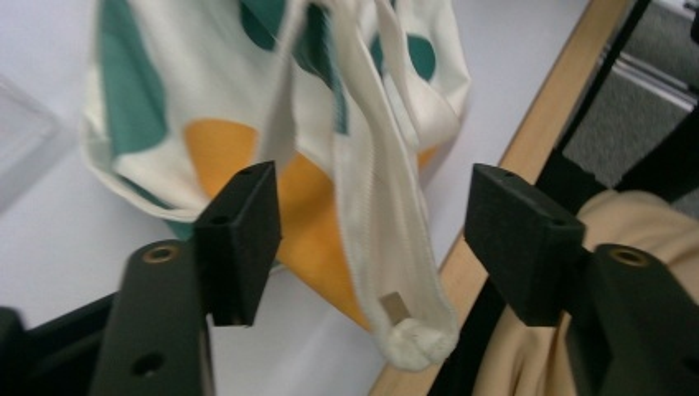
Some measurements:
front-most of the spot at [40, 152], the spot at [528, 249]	the spot at [528, 249]
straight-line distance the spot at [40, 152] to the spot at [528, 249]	285 mm
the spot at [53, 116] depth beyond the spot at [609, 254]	167 mm
